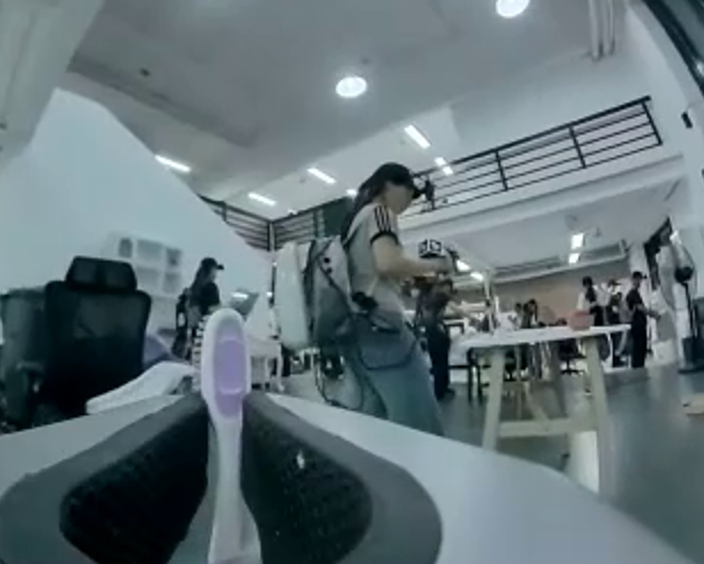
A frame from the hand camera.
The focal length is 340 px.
So how far away from us is the surface at (440, 352) in this picture? Roughly is fine. Reply in plain English. The camera is 415 cm from the surface at (440, 352).
What distance separates the surface at (190, 83) from the camera? Roughly is fine. Reply in plain English. Its depth is about 552 cm.
The surface at (1, 272) is it farther from camera than the surface at (51, 213)? (Y/N) N.
What's the depth to the surface at (309, 197)? Roughly is fine. Reply in plain English. It's 997 cm away.
For this image, determine the depth of the surface at (190, 147). Roughly is fine. Reply in plain English. Its depth is about 750 cm.
Find the depth of the surface at (273, 245). Roughly is fine. Reply in plain English. 804 cm from the camera.
